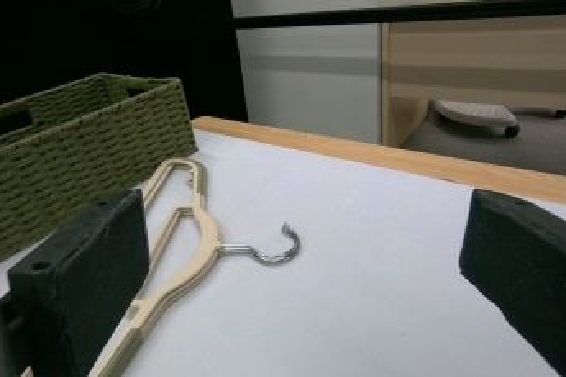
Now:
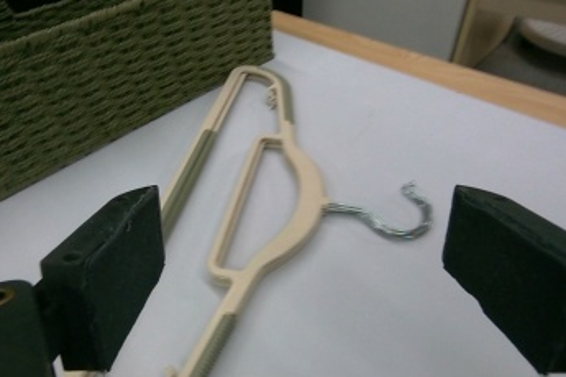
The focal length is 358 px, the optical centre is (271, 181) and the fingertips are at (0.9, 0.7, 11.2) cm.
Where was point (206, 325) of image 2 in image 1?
[118, 343]
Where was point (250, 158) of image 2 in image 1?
[166, 223]
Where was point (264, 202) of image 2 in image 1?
[175, 253]
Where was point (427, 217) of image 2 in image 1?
[296, 245]
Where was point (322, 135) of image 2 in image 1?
[226, 200]
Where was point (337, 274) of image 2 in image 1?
[225, 294]
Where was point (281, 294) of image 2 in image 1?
[182, 314]
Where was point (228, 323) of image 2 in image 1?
[133, 338]
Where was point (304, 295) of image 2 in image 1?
[197, 312]
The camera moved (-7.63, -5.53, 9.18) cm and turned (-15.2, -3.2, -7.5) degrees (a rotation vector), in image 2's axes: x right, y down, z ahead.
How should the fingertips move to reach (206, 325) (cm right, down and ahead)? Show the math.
Match in image 1: (118, 343)
Lens distortion: small
Corrected for the turn = (118, 343) rotated by (15.2, 3.2, 7.5) degrees = (139, 219)
Disparity in y = 219 − 325 = -106 px
Pixels from centre = 219 − 181 = 38 px
Depth = (focal length × move down − pixels from centre × move ahead) ÷ disparity = (358 × (-5.53) − 38 × 9.18) ÷ (-106) = (-1979.74 − 348.84) ÷ (-106) = -2328.58 ÷ (-106) = 22.0 cm
Right of the camera = (x − centre x) × depth ÷ focal length = (206 − 271) × 22.0 ÷ 358 = -4.0 cm
Down from the camera = (y − centre y) × depth ÷ focal length = (325 − 181) × 22.0 ÷ 358 = 8.8 cm
From the fingertips = (right, down, depth) − fingertips = (-4.0, 8.8, 22.0) − (0.9, 0.7, 11.2) = (-4.9, 8.1, 10.8) cm
If I closed now, would that point be between the fingertips? no
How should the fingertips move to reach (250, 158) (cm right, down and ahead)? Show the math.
Match in image 1: (166, 223)
Lens distortion: small
Corrected for the turn = (166, 223) rotated by (15.2, 3.2, 7.5) degrees = (188, 115)
Disparity in x = 188 − 250 = -62 px
Pixels from centre = 188 − 271 = -83 px
Depth = (focal length × move right − pixels from centre × move ahead) ÷ disparity = (358 × (-7.63) − (-83) × 9.18) ÷ (-62) = (-2731.54 − (-761.94)) ÷ (-62) = -1969.6 ÷ (-62) = 31.8 cm
Right of the camera = (x − centre x) × depth ÷ focal length = (250 − 271) × 31.8 ÷ 358 = -1.9 cm
Down from the camera = (y − centre y) × depth ÷ focal length = (158 − 181) × 31.8 ÷ 358 = -2.0 cm
From the fingertips = (right, down, depth) − fingertips = (-1.9, -2.0, 31.8) − (0.9, 0.7, 11.2) = (-2.8, -2.7, 20.6) cm
If I closed now, would that point be between the fingertips? no
